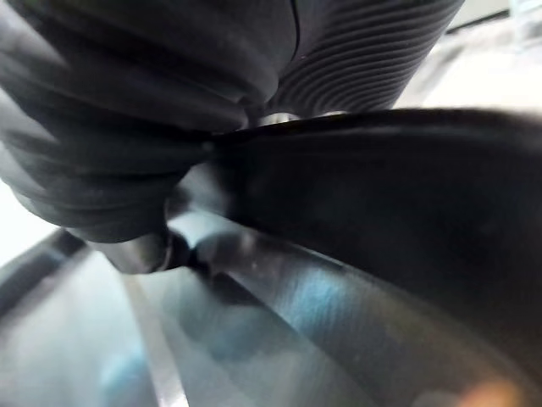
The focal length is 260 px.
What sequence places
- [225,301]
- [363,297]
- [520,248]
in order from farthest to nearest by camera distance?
[225,301]
[363,297]
[520,248]

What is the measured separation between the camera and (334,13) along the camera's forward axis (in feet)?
0.221

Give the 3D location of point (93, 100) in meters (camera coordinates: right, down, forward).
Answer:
(-0.030, -0.020, 0.044)

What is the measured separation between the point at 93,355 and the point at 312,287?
122mm

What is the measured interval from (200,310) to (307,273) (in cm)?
5.0

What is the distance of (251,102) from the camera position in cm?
6.1

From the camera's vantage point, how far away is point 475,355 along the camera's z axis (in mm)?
54

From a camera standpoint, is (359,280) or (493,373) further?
(359,280)

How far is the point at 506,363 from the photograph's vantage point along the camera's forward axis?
0.051 metres

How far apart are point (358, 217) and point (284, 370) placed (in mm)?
51

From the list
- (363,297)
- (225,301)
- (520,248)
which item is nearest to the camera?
(520,248)

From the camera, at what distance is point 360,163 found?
0.203 feet

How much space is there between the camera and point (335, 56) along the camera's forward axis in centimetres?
7.9

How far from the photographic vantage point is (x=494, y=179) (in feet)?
0.159

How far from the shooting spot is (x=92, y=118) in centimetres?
4.9

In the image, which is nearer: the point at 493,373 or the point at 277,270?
the point at 493,373

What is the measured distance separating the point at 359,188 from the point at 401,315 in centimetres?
3.3

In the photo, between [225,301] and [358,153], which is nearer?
[358,153]

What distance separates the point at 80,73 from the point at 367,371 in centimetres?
8.6

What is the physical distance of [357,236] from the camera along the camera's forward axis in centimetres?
6.5

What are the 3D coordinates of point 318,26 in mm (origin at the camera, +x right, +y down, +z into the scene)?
(14, -49, 67)

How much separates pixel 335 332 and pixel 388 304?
0.055 feet

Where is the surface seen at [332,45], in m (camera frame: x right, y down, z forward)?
(0.020, -0.050, 0.076)
